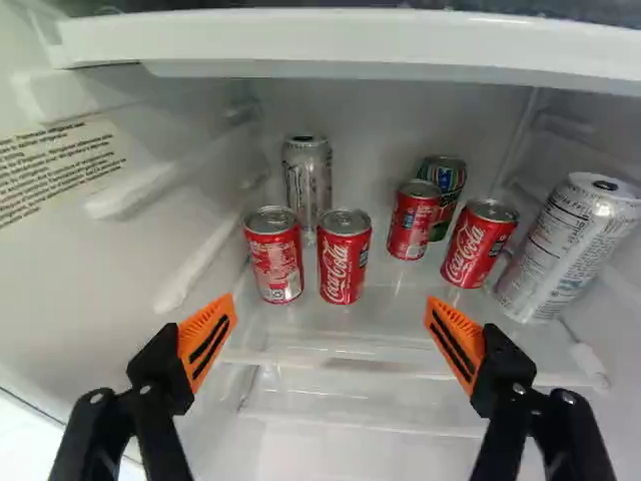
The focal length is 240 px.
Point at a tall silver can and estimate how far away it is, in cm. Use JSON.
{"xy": [307, 178], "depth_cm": 29.0}
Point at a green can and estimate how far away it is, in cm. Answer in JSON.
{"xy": [444, 190], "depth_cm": 32.4}
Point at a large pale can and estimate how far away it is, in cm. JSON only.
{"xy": [570, 249], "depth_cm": 20.2}
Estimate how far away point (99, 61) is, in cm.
10.2
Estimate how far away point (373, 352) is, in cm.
24.2
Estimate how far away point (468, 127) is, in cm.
33.1
